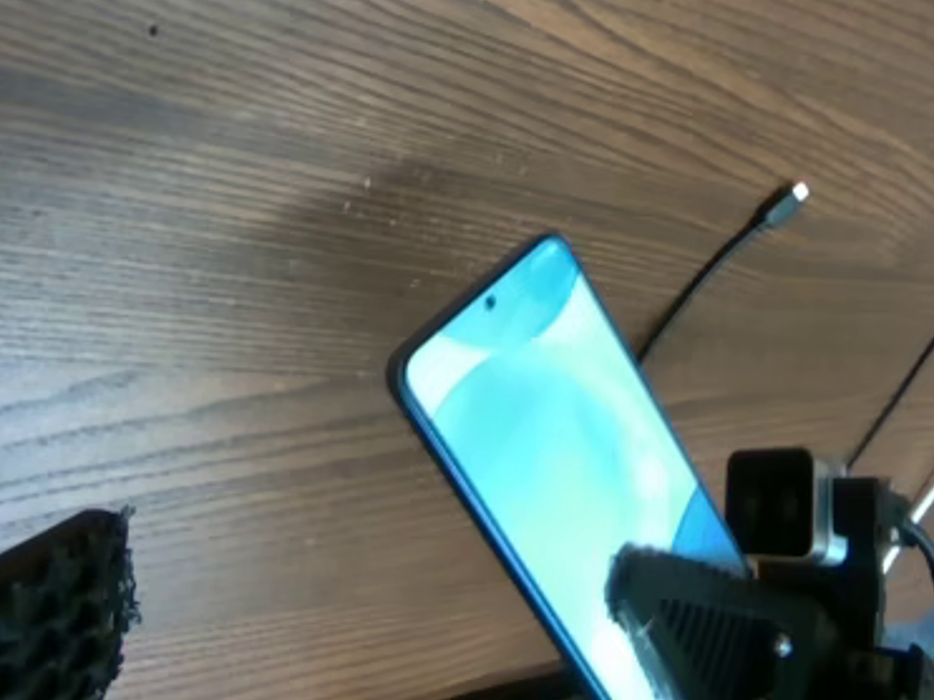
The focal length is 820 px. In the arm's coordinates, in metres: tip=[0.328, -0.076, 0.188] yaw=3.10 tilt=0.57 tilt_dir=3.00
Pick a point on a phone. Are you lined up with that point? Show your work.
Phone: pixel (522, 394)
Where the gripper would land: (171, 103)
Offset right in the picture: about 0.059 m
Offset up in the picture: about -0.063 m
Picture right, in the arm's axes = (cos(yaw), sin(yaw)) = (cos(3.10), sin(3.10)) = (-0.999, 0.042)
Picture up, in the arm's axes = (-sin(yaw), cos(yaw)) = (-0.042, -0.999)
Move = offset right * picture right + offset up * picture up = 0.059 * (-0.999, 0.042) + (-0.063) * (-0.042, -0.999) = (-0.056, 0.065) m
Target = tip + move = (0.328, -0.076) + (-0.056, 0.065) = (0.272, -0.011) m
Distance to move = sqrt((-0.056)^2 + 0.065^2) = 0.086 m
Lined up (within 0.02 m)? 0.086 >= 0.02, so no
